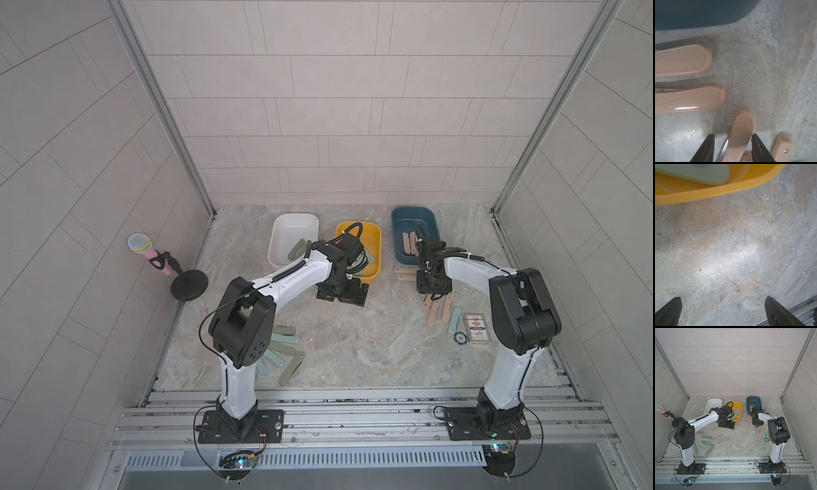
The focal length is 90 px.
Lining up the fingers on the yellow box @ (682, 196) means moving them 1.2 in to the left and 3.5 in up.
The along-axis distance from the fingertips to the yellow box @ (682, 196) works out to 0.5 in.
